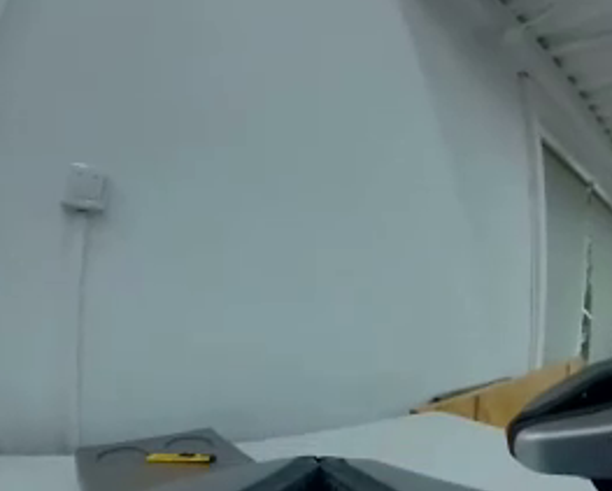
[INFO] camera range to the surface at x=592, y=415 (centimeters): 12.9
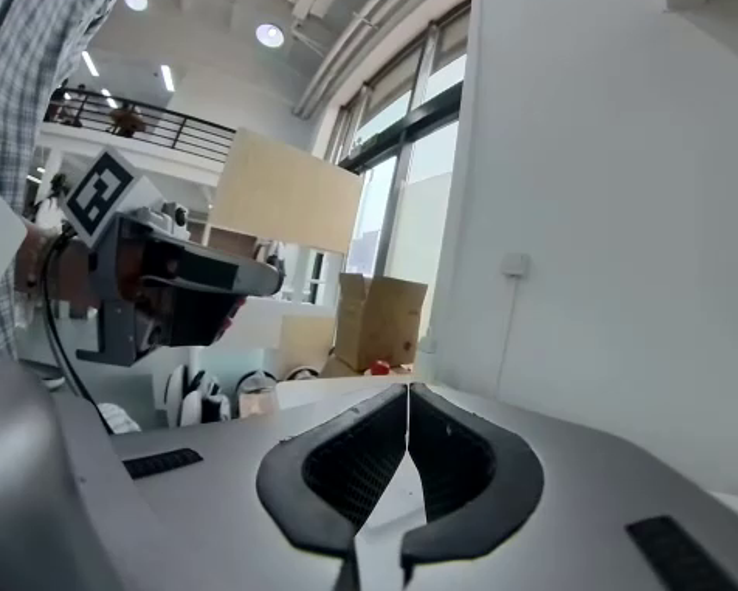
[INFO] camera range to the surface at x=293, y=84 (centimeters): 418.9
